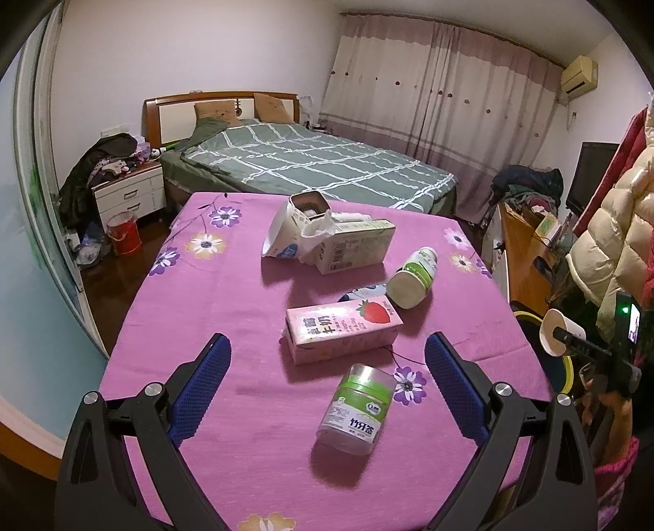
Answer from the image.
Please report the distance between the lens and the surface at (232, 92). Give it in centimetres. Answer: It's about 192.9 cm away.
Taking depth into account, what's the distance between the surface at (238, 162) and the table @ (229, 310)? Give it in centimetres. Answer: About 131.4 cm, straight-line.
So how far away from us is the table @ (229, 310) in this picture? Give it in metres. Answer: Roughly 0.291 m from the viewpoint.
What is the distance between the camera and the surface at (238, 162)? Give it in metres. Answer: That's 1.338 m.
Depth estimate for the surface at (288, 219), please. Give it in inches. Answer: 13.2 in, roughly.
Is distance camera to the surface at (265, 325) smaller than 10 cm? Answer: no
